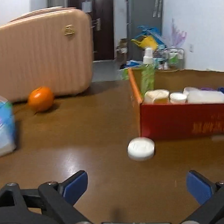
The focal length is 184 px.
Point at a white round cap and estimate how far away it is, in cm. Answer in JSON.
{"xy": [140, 148], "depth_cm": 27.5}
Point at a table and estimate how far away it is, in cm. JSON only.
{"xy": [94, 160], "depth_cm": 26.7}
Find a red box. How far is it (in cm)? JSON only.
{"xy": [210, 123], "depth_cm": 29.9}
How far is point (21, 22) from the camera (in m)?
0.336
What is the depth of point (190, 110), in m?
0.278
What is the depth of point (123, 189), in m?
0.222
